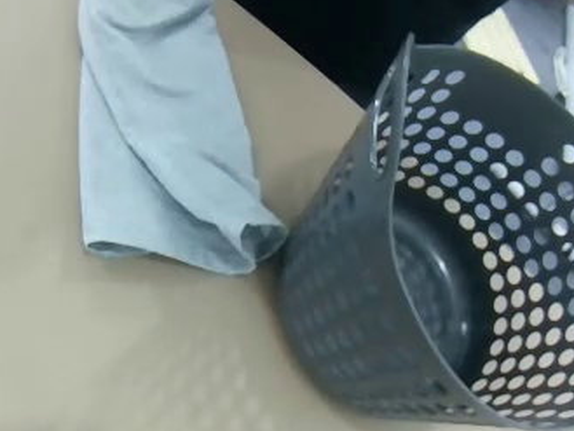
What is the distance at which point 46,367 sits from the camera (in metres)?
0.407

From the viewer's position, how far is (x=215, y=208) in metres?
0.485

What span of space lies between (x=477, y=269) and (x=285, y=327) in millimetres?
180

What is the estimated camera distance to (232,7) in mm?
595

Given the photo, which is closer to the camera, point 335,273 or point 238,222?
point 335,273

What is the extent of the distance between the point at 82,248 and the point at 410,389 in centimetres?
25.5

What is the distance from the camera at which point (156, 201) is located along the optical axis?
47.8 cm

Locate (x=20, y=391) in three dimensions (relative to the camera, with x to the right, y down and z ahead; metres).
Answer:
(-0.182, 0.119, 0.393)

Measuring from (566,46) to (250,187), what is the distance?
2124mm

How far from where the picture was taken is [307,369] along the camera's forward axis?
470mm

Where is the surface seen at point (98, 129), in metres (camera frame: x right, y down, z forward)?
(-0.148, -0.070, 0.486)

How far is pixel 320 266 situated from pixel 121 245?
0.154 meters

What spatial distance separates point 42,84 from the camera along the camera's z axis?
488 mm

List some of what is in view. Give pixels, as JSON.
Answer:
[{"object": "black mesh basket", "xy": [503, 297]}]

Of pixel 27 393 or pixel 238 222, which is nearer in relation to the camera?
pixel 27 393

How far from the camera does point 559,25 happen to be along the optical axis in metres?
2.284

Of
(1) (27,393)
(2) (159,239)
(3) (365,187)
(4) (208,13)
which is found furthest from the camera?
(4) (208,13)

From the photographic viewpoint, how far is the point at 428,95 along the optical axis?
0.417 metres
